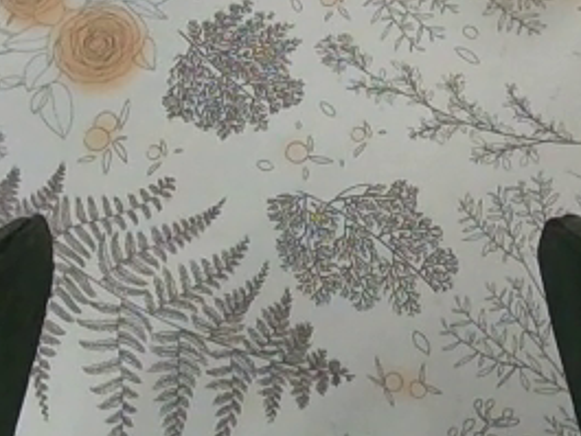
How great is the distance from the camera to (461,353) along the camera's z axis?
31.9cm

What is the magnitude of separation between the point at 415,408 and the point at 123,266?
120mm

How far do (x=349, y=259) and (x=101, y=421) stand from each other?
10.7 cm

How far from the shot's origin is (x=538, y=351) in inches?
12.52

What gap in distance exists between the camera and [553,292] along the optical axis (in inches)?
5.80

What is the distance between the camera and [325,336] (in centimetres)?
32.2

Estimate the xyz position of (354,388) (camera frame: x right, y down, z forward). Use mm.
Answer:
(23, 61, 317)

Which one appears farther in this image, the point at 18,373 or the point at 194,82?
the point at 194,82

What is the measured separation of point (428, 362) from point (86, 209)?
0.143 metres

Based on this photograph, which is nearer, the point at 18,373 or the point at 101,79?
the point at 18,373

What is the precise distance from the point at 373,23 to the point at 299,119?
5.5 cm

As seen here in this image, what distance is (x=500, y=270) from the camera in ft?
1.073

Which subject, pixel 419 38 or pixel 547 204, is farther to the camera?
pixel 419 38

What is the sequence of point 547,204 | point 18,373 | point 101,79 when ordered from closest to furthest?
point 18,373 < point 547,204 < point 101,79

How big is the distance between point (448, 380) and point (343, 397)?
0.126ft

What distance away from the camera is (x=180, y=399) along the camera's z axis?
0.318 metres

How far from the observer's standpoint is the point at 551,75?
1.147ft

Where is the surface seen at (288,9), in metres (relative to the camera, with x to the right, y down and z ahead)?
(-0.001, -0.090, 0.363)

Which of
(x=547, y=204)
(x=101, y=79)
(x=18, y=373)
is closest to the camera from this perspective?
(x=18, y=373)

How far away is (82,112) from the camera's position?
352mm

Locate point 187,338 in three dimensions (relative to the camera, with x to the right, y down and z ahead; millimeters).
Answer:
(-38, 44, 324)

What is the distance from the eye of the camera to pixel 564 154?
1.114 ft

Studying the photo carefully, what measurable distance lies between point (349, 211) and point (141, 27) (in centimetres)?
12.0
